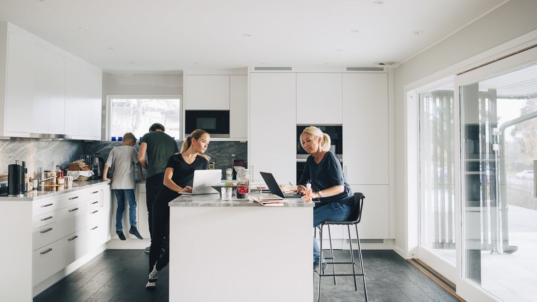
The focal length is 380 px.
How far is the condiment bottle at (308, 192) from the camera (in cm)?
283.6
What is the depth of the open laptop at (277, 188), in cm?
306.1
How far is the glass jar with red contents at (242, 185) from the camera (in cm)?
295.1
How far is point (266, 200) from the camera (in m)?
2.754
